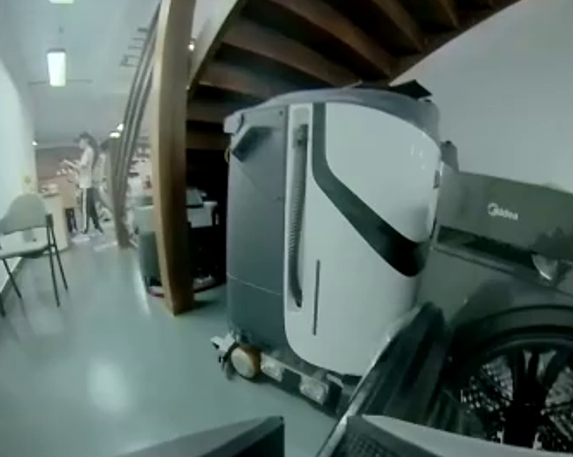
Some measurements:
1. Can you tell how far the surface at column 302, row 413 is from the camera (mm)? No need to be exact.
Looks like 787 millimetres.
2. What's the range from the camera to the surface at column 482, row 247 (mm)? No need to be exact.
Roughly 337 millimetres from the viewpoint.
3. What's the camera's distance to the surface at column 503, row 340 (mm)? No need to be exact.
Close to 303 millimetres.
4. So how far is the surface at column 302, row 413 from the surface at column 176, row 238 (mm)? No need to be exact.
Straight line: 1102 millimetres.
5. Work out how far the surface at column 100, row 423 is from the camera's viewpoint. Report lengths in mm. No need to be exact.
Looks like 684 millimetres.
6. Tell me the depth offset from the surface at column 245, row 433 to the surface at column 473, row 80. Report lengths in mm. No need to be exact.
The surface at column 473, row 80 sits 1241 millimetres further back.
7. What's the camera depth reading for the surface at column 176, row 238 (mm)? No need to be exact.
The depth is 1417 millimetres.
